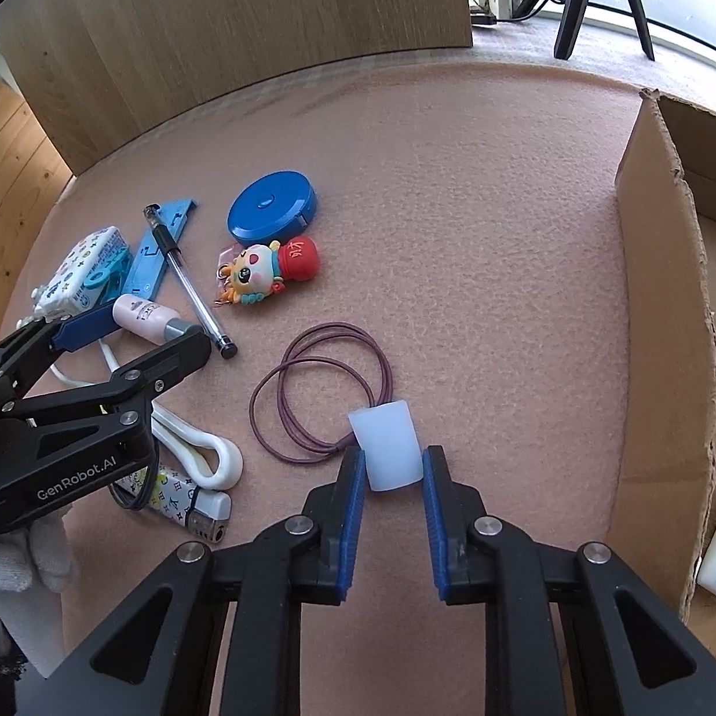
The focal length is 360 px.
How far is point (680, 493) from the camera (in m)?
0.062
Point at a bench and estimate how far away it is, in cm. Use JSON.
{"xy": [478, 194], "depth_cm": 15.7}
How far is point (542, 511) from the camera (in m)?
0.113
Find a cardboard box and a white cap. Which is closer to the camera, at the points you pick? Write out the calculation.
Cardboard box: pixel (664, 310), depth: about 8.9 cm
White cap: pixel (387, 453), depth: about 11.8 cm
Depths: 8.9 < 11.8
Answer: cardboard box
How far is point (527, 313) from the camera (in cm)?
13.5
